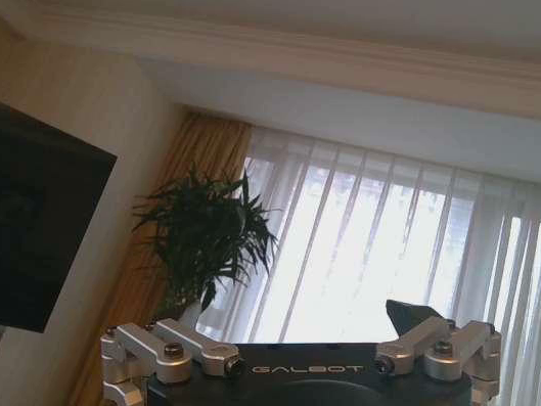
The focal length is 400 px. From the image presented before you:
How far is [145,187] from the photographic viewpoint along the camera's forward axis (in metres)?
2.747

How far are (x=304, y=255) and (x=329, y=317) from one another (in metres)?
0.427

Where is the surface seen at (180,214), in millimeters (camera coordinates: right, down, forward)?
(-434, 55, 1955)

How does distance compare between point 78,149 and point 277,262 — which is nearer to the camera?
point 78,149

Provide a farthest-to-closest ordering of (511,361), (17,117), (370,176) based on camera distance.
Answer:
(370,176), (511,361), (17,117)

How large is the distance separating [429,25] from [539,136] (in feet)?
2.368

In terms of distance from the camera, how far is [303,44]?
2028 millimetres

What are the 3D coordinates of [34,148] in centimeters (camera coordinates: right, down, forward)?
(-107.1, -24.5, 183.5)

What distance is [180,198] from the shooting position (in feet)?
6.483

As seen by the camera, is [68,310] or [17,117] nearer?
[17,117]

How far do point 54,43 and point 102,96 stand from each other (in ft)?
1.853

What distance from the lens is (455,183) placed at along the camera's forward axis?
101.11 inches

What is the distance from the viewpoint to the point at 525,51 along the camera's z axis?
66.51 inches

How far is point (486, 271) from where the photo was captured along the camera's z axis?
2.375 metres

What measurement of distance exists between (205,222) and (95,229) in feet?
2.927

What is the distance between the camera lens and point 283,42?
206.1cm

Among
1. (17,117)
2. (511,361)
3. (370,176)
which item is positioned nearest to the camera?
(17,117)

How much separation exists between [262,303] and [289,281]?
22.5cm

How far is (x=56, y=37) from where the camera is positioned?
244.0cm

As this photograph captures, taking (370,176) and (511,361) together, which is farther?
(370,176)

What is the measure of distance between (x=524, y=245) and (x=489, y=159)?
0.620 metres

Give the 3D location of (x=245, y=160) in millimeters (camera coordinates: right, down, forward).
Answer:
(-176, -310, 2939)

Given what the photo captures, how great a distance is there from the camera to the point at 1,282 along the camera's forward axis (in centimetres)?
175.8
